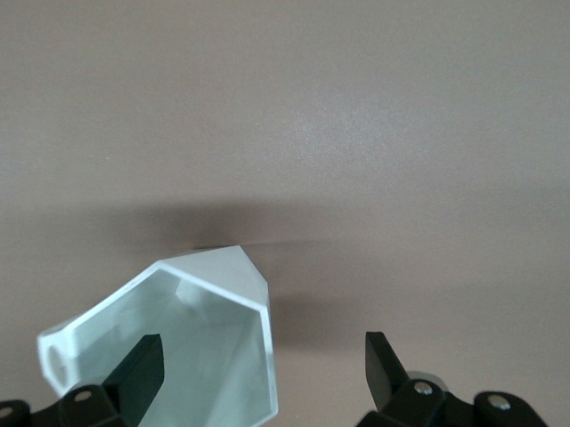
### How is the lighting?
The lighting is dim and soft, with a faint glare on the surface and blurry shadows.

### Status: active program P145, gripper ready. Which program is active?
Program P145.

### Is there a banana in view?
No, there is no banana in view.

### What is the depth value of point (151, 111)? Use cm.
22.2 centimeters

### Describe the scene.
A pale, hollow object with angular sides lies on a plain greyish-beige surface, with its open side partly facing the camera. Two black gripper fingers reach in from the bottom edge, the left one overlapping the object. The rest of the surface is empty apart from soft shadows.

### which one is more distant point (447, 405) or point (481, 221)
point (481, 221)

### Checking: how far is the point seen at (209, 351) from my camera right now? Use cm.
20.4 centimeters

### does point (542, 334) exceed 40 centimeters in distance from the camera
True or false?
false

